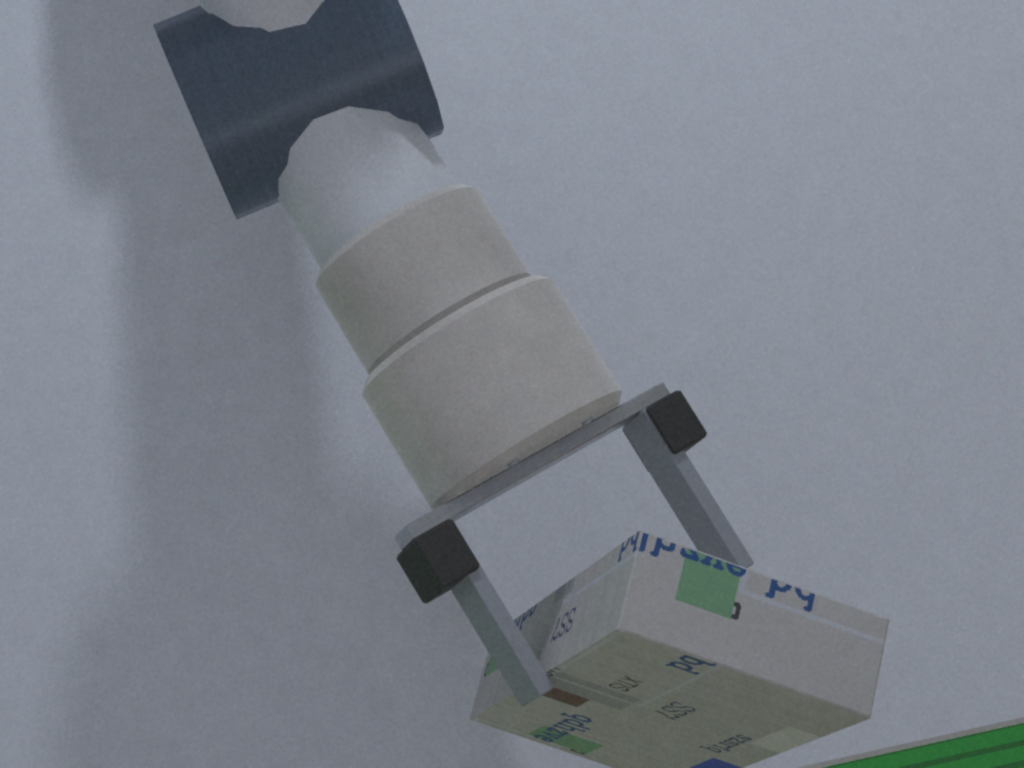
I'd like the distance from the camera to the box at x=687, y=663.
Approximately 71.6 cm.
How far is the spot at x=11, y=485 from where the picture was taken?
That's 94.8 cm.
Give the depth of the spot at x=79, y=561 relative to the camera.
Somewhere near 94.0 cm.
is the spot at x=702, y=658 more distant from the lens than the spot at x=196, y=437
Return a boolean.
False
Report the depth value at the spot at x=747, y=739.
78.0 cm.
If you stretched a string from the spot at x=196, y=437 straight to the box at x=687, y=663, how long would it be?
Best guess: 31.6 cm.
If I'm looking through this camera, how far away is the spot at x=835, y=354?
95.7 cm.
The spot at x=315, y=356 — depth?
The camera is 95.9 cm from the spot at x=315, y=356.
